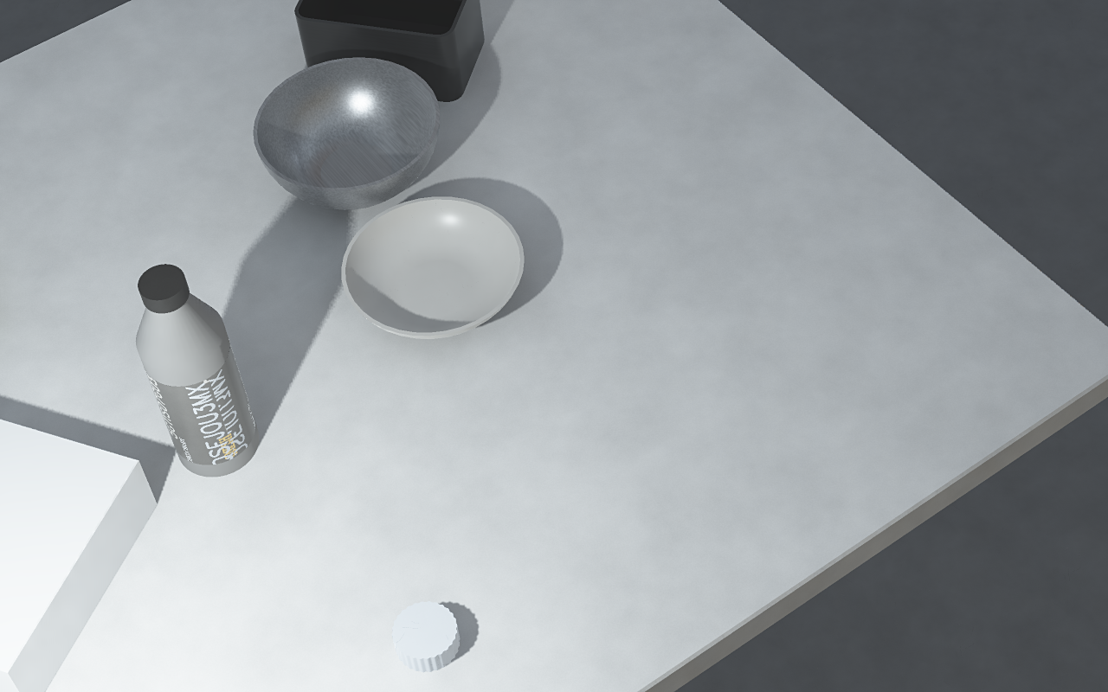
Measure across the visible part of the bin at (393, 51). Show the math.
Real size ≈ 14.4 cm
Opposite edges: (303, 51), (480, 51)
Size in pixels = 480 − 303 = 177 px
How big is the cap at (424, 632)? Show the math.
Real size ≈ 4.4 cm
Opposite edges: (417, 603), (434, 669)
Size in pixels = √((434 − 417)² + (669 − 603)²) = 68 px
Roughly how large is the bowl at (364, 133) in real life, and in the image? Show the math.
Real size ≈ 14.2 cm
Opposite edges: (253, 133), (438, 133)
Size in pixels = 438 − 253 = 185 px
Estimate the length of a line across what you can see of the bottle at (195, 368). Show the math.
Real size ≈ 5.7 cm
Opposite edges: (150, 383), (234, 356)
Size in pixels = √((234 − 150)² + (383 − 356)²) = 88 px
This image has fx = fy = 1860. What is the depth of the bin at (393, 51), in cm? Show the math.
Distance = focal length × real size / size in pixels = 1860 × 14.4 / 177 = 151.3 cm
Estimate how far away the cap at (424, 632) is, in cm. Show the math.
Distance = focal length × real size / size in pixels = 1860 × 4.4 / 68 = 120.4 cm
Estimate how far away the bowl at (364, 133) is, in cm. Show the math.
Distance = focal length × real size / size in pixels = 1860 × 14.2 / 185 = 142.8 cm
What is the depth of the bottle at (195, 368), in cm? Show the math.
Distance = focal length × real size / size in pixels = 1860 × 5.7 / 88 = 120.5 cm
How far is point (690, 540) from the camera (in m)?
1.23
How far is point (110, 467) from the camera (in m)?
1.23
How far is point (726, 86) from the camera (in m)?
1.49
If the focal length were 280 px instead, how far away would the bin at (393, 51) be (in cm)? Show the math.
Distance = focal length × real size / size in pixels = 280 × 14.4 / 177 = 22.8 cm
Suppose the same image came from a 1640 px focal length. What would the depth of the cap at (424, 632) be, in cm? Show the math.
Distance = focal length × real size / size in pixels = 1640 × 4.4 / 68 = 106.1 cm
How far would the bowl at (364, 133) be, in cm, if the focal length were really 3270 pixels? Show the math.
Distance = focal length × real size / size in pixels = 3270 × 14.2 / 185 = 251.0 cm
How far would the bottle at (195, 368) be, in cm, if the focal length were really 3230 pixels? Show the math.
Distance = focal length × real size / size in pixels = 3230 × 5.7 / 88 = 209.2 cm
